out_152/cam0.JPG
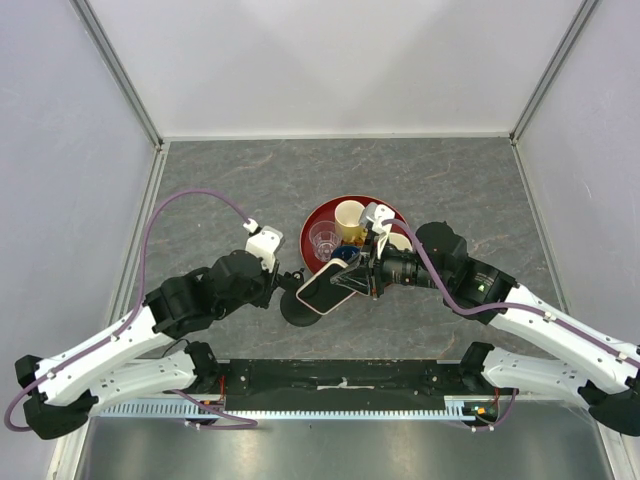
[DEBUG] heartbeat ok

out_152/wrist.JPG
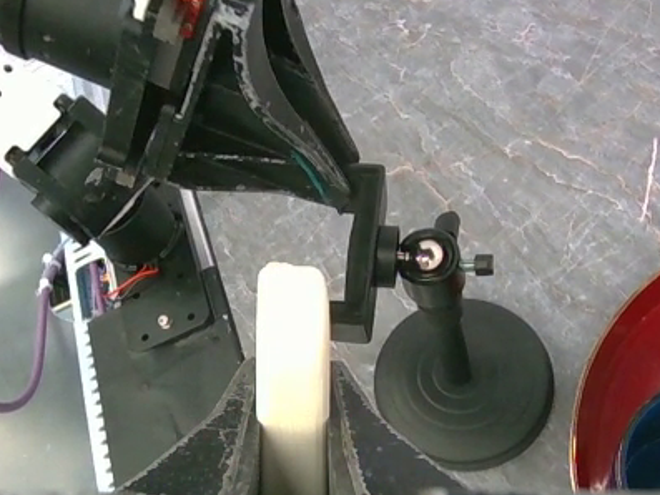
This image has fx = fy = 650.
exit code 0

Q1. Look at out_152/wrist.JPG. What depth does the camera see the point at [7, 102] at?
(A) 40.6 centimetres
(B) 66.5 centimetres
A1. A

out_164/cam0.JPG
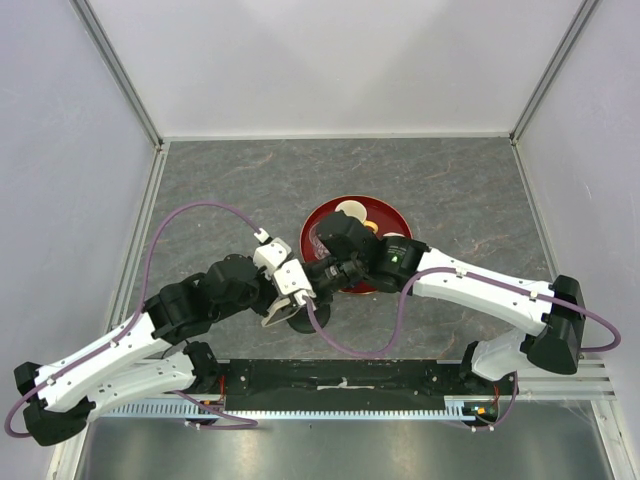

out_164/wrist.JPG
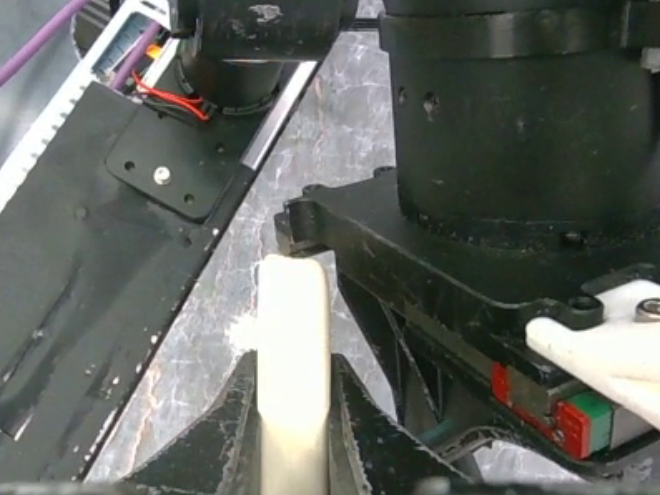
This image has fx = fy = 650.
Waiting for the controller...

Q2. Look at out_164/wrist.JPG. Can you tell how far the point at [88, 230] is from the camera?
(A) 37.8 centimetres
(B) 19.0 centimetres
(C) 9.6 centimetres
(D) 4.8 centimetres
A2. A

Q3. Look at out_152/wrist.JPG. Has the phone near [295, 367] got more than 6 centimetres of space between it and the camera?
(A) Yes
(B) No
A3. A

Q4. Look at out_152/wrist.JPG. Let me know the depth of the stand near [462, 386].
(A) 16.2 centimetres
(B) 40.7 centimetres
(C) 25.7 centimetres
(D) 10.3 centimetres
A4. B

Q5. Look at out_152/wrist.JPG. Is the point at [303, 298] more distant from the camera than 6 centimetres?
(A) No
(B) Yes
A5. B

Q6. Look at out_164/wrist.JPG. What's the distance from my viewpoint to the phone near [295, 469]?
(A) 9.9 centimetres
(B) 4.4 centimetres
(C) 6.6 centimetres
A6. A

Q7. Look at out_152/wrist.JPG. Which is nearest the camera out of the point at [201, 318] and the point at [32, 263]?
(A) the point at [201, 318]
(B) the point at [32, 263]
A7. A

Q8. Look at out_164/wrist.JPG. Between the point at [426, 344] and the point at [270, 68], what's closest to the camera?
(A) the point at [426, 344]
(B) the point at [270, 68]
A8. A

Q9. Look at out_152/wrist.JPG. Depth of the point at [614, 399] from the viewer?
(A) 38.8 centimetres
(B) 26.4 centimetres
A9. A

